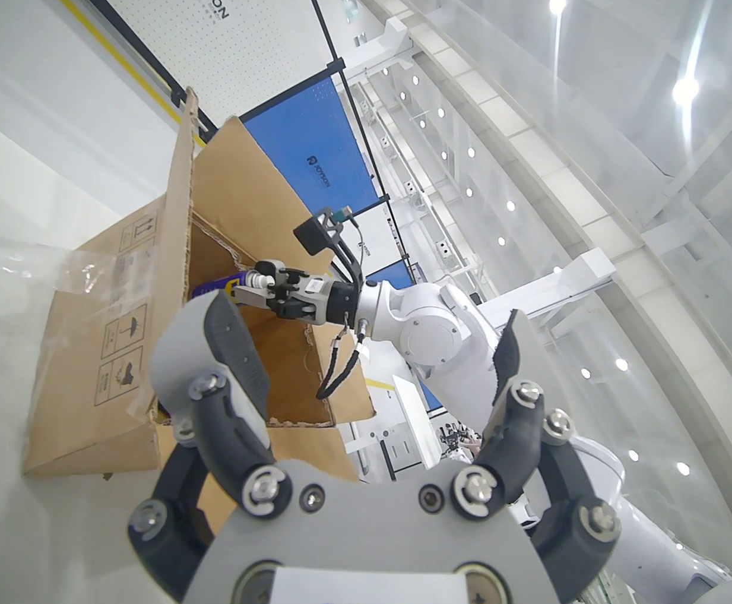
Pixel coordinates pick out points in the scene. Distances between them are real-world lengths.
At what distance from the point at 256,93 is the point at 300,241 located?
2266mm

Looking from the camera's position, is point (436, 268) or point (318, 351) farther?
point (436, 268)

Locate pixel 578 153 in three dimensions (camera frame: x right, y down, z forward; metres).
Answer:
(4.158, -2.918, 5.200)

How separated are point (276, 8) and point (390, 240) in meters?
2.594

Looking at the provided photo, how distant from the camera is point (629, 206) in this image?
4766mm

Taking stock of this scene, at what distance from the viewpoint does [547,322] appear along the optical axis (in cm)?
691.4

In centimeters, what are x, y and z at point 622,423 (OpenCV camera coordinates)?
(532.3, 254.7, 546.4)

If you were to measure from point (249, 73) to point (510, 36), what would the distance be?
634.5cm

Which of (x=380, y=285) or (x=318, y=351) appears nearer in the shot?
(x=380, y=285)

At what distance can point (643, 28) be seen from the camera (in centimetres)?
310.9

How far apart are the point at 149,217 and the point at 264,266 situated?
141 mm

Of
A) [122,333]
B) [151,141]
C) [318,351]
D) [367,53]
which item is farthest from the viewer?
[367,53]

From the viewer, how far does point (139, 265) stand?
25.3cm

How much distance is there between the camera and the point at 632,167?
438.1cm

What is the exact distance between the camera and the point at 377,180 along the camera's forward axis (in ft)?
9.568

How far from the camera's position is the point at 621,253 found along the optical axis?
4926 millimetres

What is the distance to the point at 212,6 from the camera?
146.4 cm
